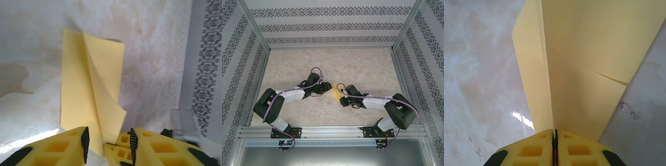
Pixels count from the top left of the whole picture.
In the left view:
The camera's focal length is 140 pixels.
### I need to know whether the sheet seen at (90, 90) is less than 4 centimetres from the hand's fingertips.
no

